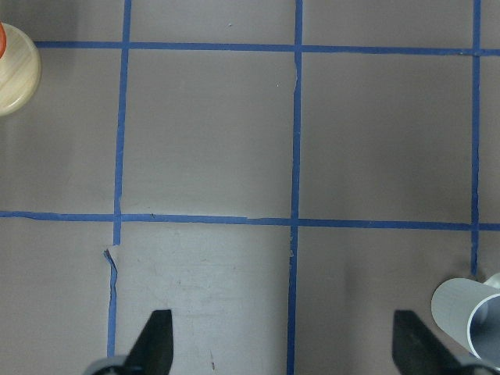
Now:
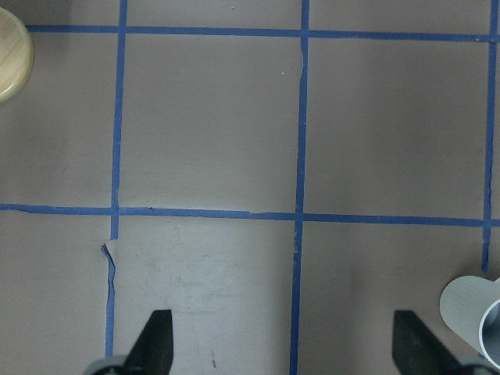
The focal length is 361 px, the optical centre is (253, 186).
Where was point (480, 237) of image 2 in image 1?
[468, 241]
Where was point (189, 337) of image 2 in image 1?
[189, 340]
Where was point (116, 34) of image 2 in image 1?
[120, 50]
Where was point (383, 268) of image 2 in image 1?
[375, 271]
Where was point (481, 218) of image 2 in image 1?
[469, 222]
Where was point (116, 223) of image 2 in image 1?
[118, 229]
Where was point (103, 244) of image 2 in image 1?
[106, 250]
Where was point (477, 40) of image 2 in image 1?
[461, 53]
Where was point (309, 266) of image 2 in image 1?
[305, 270]
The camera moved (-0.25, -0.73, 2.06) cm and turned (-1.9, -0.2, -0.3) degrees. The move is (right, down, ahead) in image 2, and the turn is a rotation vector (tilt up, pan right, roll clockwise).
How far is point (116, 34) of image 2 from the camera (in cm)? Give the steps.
Same point in image 1: (120, 50)
Lens distortion: small
Corrected for the turn = (120, 50) rotated by (1.9, 0.2, 0.3) degrees = (120, 36)
Parallax in x = 120 - 116 = 4 px, too small to triangulate
Estimated depth ≈ 47.7 cm
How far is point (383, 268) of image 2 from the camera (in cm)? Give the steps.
Same point in image 1: (375, 271)
Lens distortion: small
Corrected for the turn = (375, 271) rotated by (1.9, 0.2, 0.3) degrees = (375, 259)
Parallax in y = 259 - 268 = -9 px, too small to triangulate
Estimated depth ≈ 46.7 cm
